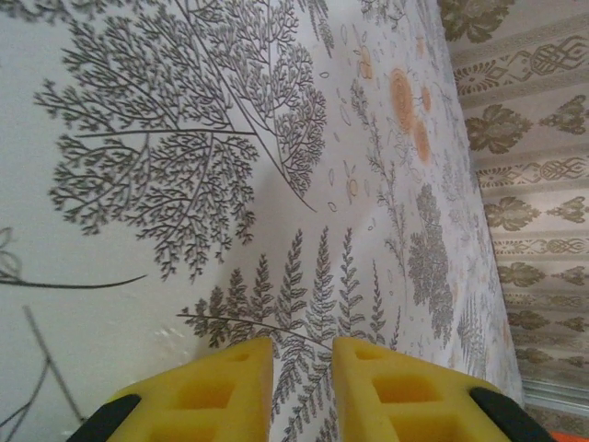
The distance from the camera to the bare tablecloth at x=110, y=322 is 0.07 m.
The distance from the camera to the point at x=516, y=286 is 0.60 m.
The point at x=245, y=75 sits 0.11 m from the camera.
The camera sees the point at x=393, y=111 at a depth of 0.21 m.
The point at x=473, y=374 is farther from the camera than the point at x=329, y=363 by 0.22 m.
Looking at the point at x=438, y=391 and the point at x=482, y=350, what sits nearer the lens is the point at x=438, y=391.
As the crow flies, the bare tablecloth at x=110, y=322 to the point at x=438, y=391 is 0.07 m.
